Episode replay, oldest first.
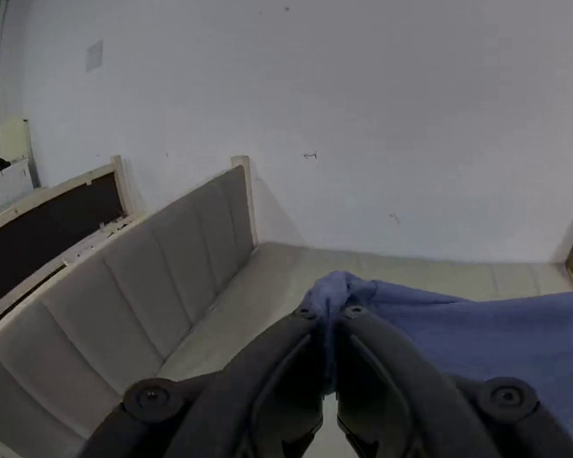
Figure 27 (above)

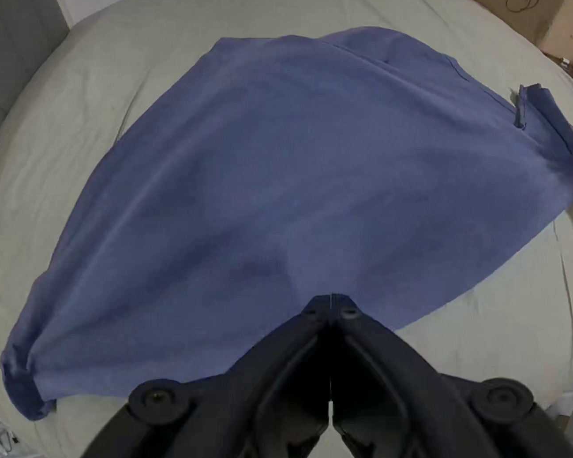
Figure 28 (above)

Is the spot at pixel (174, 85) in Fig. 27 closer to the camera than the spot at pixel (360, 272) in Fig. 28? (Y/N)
N
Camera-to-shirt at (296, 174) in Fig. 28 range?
19.5 cm
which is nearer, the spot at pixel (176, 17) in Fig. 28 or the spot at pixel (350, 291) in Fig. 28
The spot at pixel (350, 291) in Fig. 28
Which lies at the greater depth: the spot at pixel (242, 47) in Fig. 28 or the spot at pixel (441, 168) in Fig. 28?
The spot at pixel (242, 47) in Fig. 28
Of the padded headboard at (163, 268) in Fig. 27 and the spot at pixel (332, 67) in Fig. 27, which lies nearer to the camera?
The padded headboard at (163, 268) in Fig. 27
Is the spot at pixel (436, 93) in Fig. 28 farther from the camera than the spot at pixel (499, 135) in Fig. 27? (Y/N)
N
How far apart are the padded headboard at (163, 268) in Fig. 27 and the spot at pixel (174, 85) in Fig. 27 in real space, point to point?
80.0 cm
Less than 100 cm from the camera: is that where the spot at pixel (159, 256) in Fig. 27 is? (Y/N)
Y
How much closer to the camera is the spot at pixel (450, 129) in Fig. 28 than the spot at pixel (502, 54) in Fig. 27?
25.8 cm
